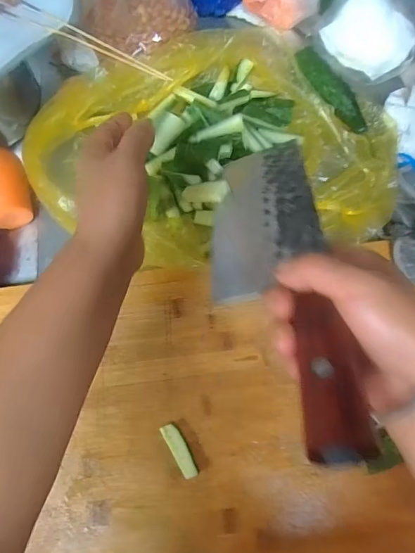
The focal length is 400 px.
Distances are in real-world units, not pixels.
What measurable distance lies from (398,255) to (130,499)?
1.179 ft

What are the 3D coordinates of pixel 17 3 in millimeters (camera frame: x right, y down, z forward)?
(-210, -303, 448)

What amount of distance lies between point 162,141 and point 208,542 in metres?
0.409

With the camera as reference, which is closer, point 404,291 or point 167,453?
point 404,291

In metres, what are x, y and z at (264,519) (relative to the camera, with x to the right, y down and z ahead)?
(0.052, 0.219, 0.365)

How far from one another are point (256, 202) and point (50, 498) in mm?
325

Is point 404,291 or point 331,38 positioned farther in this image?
point 331,38

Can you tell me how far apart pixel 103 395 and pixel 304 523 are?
0.219 meters

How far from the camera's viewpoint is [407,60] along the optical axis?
0.508 metres

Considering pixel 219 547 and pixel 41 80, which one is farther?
pixel 41 80

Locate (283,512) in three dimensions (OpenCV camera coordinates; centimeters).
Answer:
(6.9, 21.4, 36.7)

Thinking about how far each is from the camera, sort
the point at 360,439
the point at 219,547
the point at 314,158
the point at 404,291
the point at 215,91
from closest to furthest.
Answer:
the point at 360,439 → the point at 404,291 → the point at 219,547 → the point at 314,158 → the point at 215,91

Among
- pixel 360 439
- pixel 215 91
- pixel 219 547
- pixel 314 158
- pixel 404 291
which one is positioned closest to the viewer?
pixel 360 439

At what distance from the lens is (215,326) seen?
1.378ft

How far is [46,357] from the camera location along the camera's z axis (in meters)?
0.236

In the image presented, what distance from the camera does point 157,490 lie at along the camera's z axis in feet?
1.232

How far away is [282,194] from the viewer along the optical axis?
0.342 m

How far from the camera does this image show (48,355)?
237 millimetres

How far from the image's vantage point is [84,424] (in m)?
0.390

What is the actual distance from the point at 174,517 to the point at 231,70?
19.92 inches

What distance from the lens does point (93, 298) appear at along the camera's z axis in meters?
0.259

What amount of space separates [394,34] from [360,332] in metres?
0.470

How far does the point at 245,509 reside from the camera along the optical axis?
0.368m
